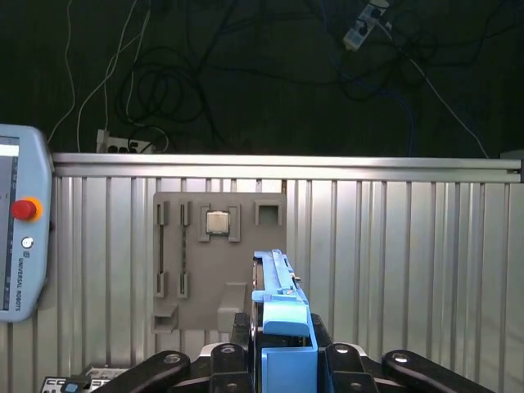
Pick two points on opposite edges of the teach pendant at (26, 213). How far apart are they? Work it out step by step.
Real size ≈ 28.7 cm
Edge pixels: (26, 126), (26, 318)
Apparent size = 318 − 126 = 192 px
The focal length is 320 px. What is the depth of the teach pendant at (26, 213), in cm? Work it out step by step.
Depth = focal length × real size ÷ apparent size = 320 × 28.7 ÷ 192 = 47.8 cm
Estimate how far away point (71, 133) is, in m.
1.346
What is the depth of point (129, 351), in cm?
51.5
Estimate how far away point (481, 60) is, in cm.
132.6
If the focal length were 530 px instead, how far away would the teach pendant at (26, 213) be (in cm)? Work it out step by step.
Depth = focal length × real size ÷ apparent size = 530 × 28.7 ÷ 192 = 79.2 cm
